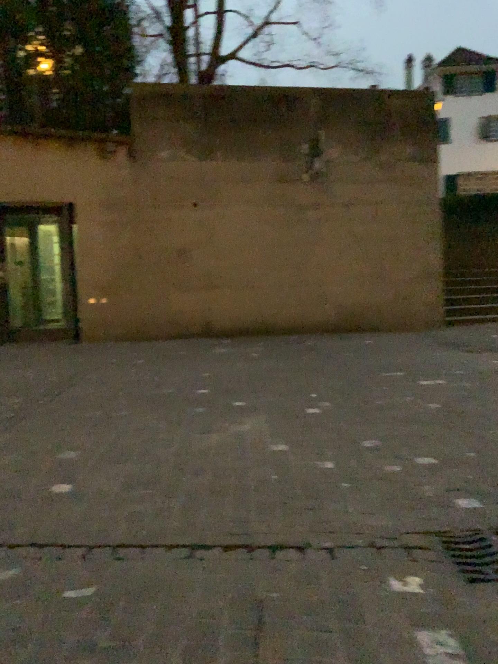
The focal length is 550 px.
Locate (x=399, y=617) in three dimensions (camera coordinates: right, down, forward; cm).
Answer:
(47, 90, 170)

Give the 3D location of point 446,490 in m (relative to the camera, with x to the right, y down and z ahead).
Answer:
(0.97, 0.81, 2.70)

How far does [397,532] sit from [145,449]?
162cm

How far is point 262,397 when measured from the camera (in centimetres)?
453

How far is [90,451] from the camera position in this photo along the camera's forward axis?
3.29 m

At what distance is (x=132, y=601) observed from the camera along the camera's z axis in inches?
71.2

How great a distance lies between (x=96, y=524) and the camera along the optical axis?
239cm

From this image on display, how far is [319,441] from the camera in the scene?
345cm

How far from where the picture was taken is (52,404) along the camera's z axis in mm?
4340

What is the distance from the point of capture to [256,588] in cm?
188

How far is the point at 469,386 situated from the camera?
4605mm

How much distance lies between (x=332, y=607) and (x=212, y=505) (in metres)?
0.92

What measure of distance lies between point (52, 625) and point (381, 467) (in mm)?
1882

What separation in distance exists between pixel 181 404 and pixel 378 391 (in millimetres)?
1618

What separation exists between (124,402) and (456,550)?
288cm

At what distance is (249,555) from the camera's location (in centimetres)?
212

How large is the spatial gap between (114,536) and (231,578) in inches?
23.2

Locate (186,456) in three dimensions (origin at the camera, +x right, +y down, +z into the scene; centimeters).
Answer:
(-36, 77, 321)
